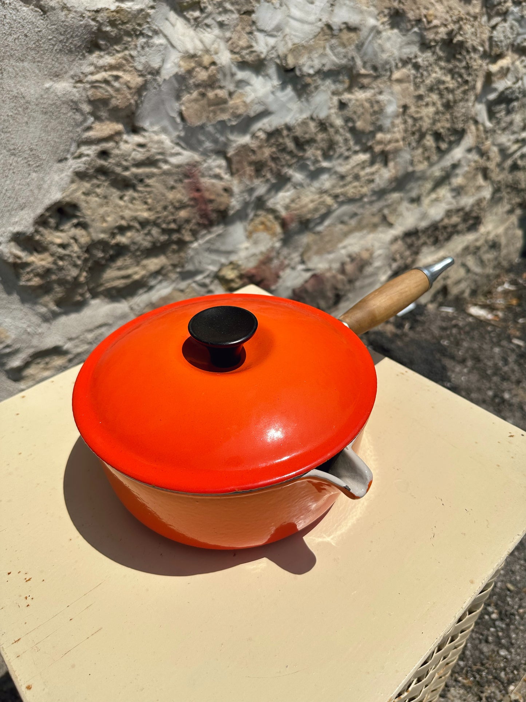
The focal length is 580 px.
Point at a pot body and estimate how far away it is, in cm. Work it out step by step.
Location: (225, 511)
Edges: (122, 502), (324, 511)
Apparent span = sqrt((324 - 122)^2 + (511 - 502)^2) = 202 px
Physical span ≈ 13.3 cm
Depth = focal length * physical span / apparent span = 580 * 13.3 / 202 = 38.2 cm
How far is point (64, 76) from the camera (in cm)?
50.2
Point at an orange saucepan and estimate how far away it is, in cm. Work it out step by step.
Location: (236, 411)
Edges: (101, 459), (449, 262)
Apparent span = sqrt((449 - 101)^2 + (459 - 262)^2) = 400 px
Physical span ≈ 26.3 cm
Depth = focal length * physical span / apparent span = 580 * 26.3 / 400 = 38.1 cm
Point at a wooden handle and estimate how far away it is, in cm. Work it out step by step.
Location: (386, 301)
Edges: (348, 325), (426, 276)
Apparent span = sqrt((426 - 348)^2 + (325 - 276)^2) = 92 px
Physical span ≈ 8.0 cm
Depth = focal length * physical span / apparent span = 580 * 8.0 / 92 = 50.4 cm
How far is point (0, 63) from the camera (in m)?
0.465
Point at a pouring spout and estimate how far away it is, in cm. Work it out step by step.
Location: (346, 474)
Edges: (305, 473), (372, 479)
Apparent span = sqrt((372 - 305)^2 + (479 - 473)^2) = 67 px
Physical span ≈ 4.3 cm
Depth = focal length * physical span / apparent span = 580 * 4.3 / 67 = 37.2 cm
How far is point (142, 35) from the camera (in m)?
0.528
